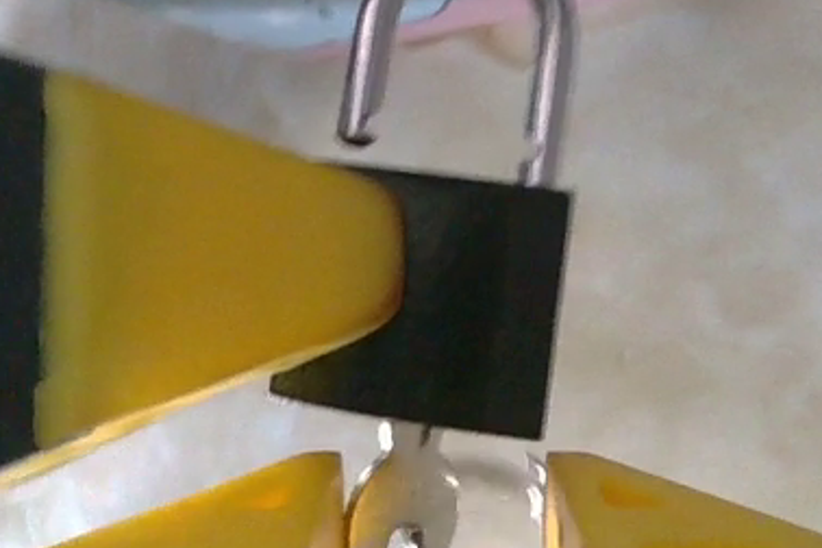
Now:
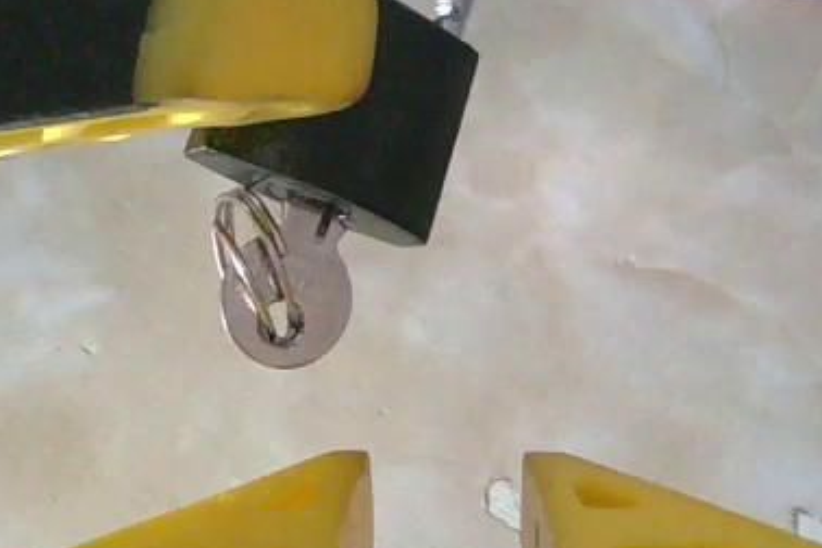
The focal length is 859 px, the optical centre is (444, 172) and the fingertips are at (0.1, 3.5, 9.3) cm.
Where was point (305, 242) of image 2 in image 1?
[410, 453]
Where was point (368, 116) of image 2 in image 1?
[412, 328]
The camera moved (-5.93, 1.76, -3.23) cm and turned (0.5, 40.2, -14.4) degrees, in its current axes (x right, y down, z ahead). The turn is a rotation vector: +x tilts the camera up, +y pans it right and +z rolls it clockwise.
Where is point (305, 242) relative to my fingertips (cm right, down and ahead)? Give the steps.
In image 1: (410, 453)
Lens distortion: small
With the camera's turn undone = (410, 453) rotated by (-0.5, -40.2, 14.4) degrees = (-455, 453)
Parallax in x = -455 − 305 = -760 px
Pixels from centre = -455 − 444 = -899 px
Depth = (focal length × move right − pixels from centre × move ahead) / parallax = (859 × (-5.93) − (-899) × (-3.23)) / (-760) = (-5093.87 − 2903.77) / (-760) = -7997.64 / (-760) = 10.5 cm
Right of the camera = (x − centre x) × depth / focal length = (305 − 444) × 10.5 / 859 = -1.7 cm
Down from the camera = (y − centre y) × depth / focal length = (242 − 172) × 10.5 / 859 = 0.9 cm
From the fingertips = (right, down, depth) − fingertips = (-1.7, 0.9, 10.5) − (0.1, 3.5, 9.3) = (-1.8, -2.6, 1.2) cm
Is that point where the fingertips would close? no
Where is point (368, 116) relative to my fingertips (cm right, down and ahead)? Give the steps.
In image 1: (412, 328)
Lens distortion: small
With the camera's turn undone = (412, 328) rotated by (-0.5, -40.2, 14.4) degrees = (-395, 280)
Parallax in x = -395 − 368 = -763 px
Pixels from centre = -395 − 444 = -839 px
Depth = (focal length × move right − pixels from centre × move ahead) / parallax = (859 × (-5.93) − (-839) × (-3.23)) / (-763) = (-5093.87 − 2709.97) / (-763) = -7803.84 / (-763) = 10.2 cm
Right of the camera = (x − centre x) × depth / focal length = (368 − 444) × 10.2 / 859 = -0.9 cm
Down from the camera = (y − centre y) × depth / focal length = (116 − 172) × 10.2 / 859 = -0.7 cm
From the fingertips = (right, down, depth) − fingertips = (-0.9, -0.7, 10.2) − (0.1, 3.5, 9.3) = (-1.0, -4.2, 0.9) cm
Is that point where the fingertips would close? no
